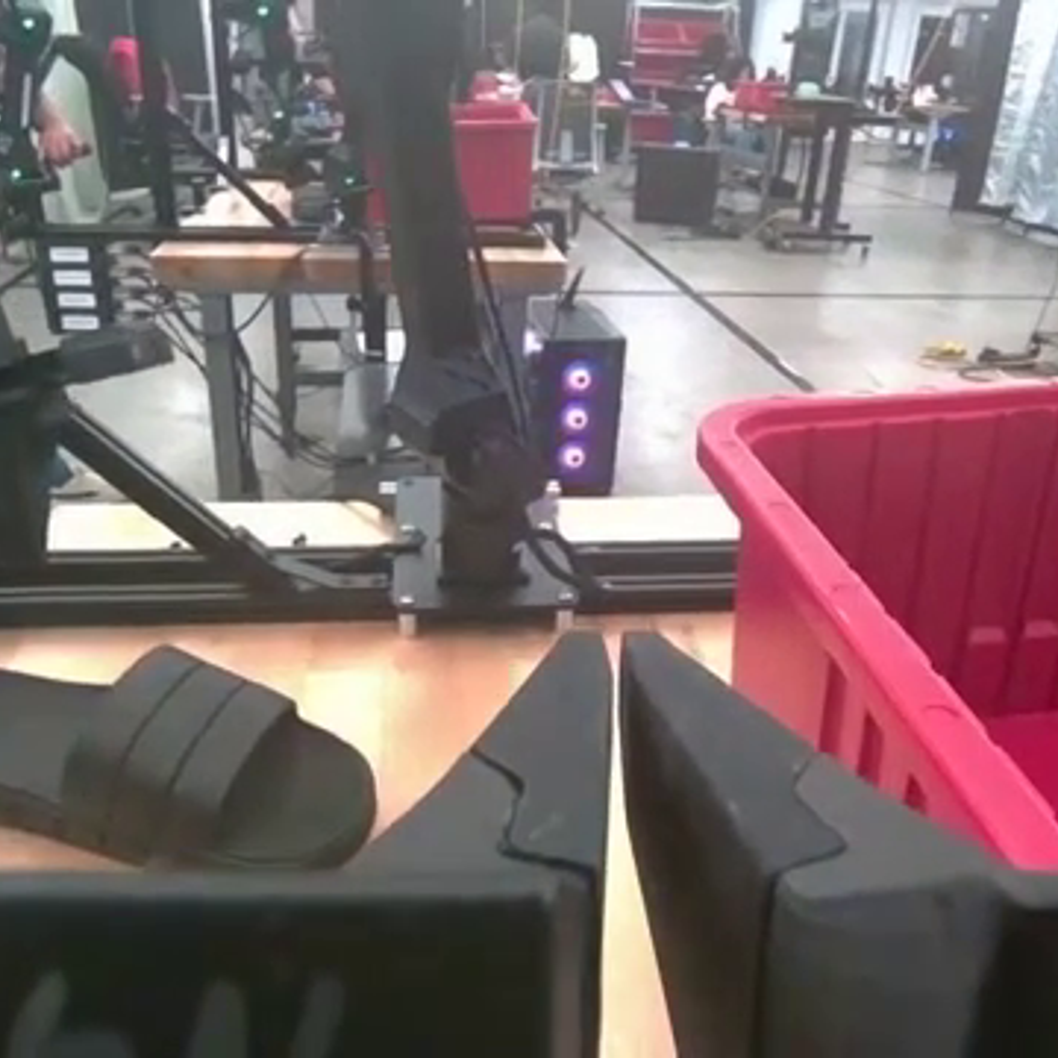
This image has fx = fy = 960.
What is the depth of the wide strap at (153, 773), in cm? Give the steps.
Actual size: about 9.9 cm
Opposite edges: (103, 850), (221, 671)
Apparent size = sqrt((221 - 103)^2 + (850 - 671)^2) = 214 px
Depth = focal length * actual size / apparent size = 960 * 9.9 / 214 = 44.4 cm
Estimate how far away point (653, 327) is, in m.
4.41
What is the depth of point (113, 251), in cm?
187.1
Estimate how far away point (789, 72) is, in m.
5.51
